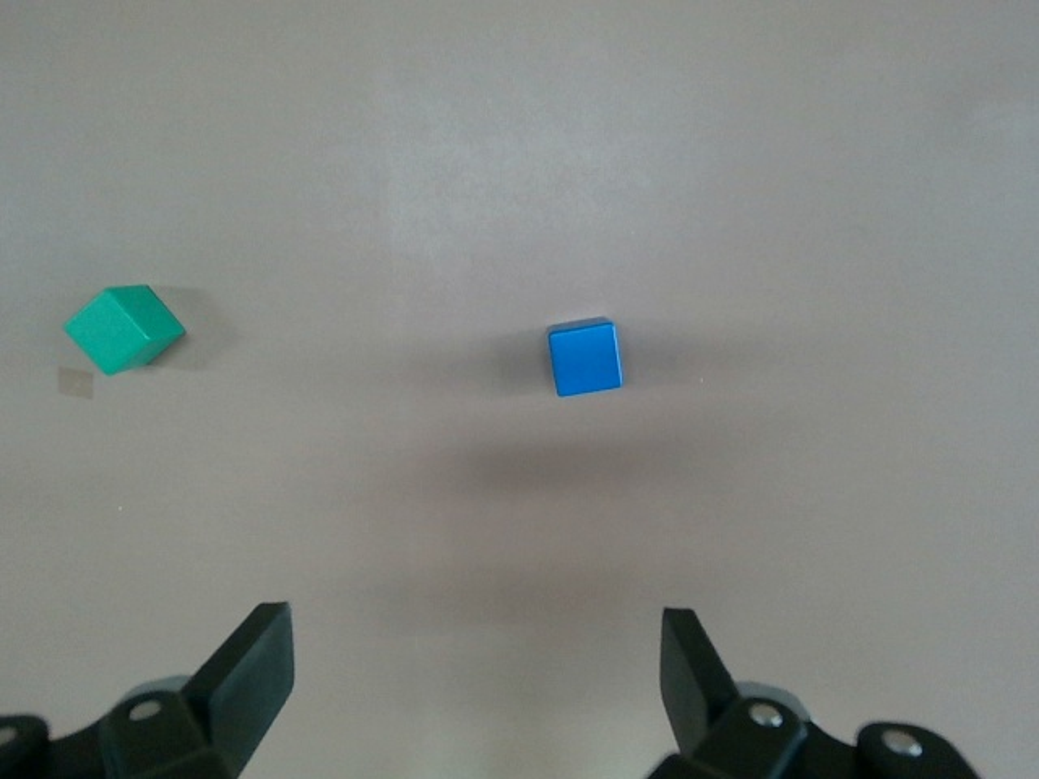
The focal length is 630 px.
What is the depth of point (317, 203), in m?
0.492
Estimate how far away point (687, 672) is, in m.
0.123
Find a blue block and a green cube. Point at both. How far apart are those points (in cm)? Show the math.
Blue block: at (582, 348), depth ~ 46.3 cm
Green cube: at (124, 328), depth ~ 46.6 cm
Gap in the image plane ~ 34.2 cm
Depth gap = 46.6 - 46.3 = 0.3 cm
Straight-line distance = sqrt(gap in the image plane**2 + depth gap**2) = sqrt(34.2**2 + 0.3**2) = 34.2 cm
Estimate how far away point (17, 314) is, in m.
0.517
